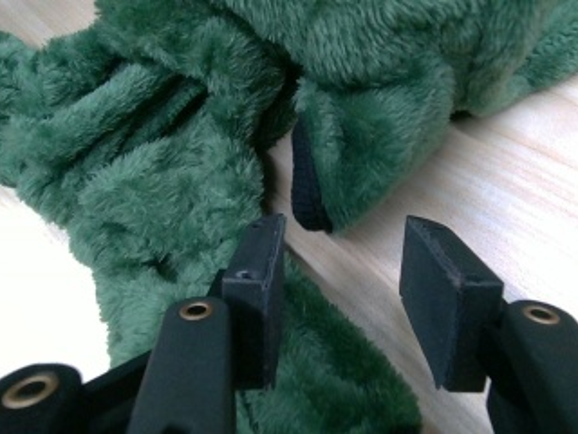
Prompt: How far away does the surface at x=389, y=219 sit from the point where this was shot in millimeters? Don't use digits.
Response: One hundred twenty-nine millimetres.

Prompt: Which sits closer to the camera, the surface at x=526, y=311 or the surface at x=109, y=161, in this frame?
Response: The surface at x=526, y=311.

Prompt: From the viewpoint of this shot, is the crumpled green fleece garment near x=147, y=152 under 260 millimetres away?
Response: Yes.

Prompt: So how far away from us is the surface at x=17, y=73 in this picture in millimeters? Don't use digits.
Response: One hundred sixty-six millimetres.

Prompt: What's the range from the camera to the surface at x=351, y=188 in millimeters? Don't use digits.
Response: One hundred fourteen millimetres.

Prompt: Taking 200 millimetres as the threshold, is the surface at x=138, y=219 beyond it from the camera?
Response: No.

